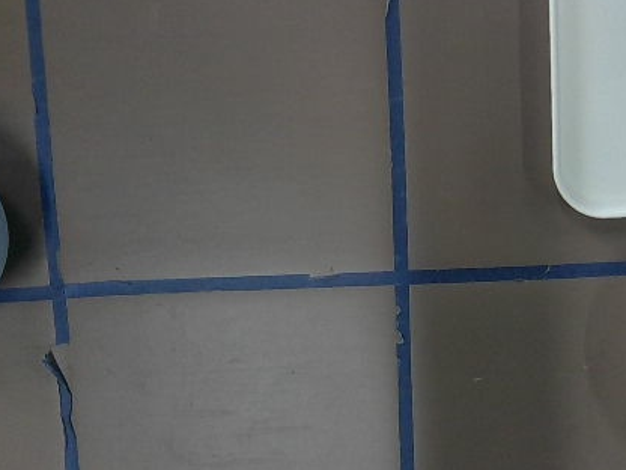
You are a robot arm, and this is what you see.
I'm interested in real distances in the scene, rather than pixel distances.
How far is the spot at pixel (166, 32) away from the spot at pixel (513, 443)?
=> 0.37 m
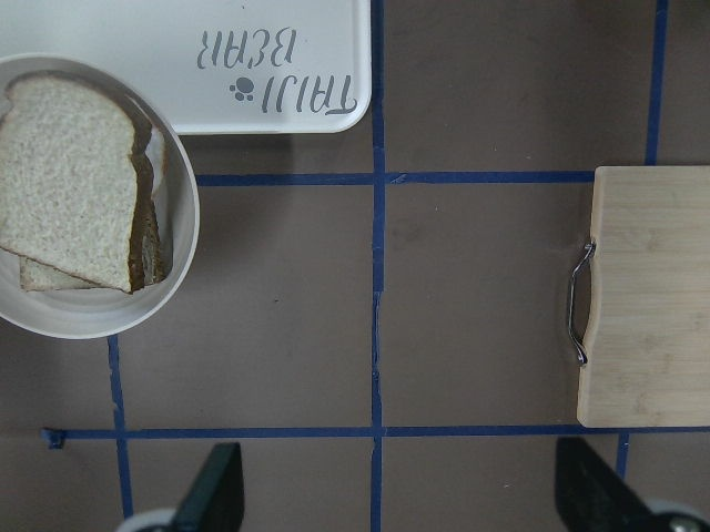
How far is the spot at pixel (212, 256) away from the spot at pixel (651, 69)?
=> 0.41 m
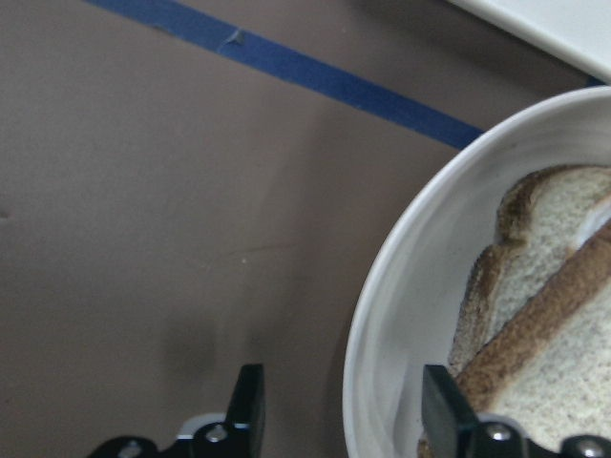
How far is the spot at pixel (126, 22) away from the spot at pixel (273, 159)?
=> 0.06 m
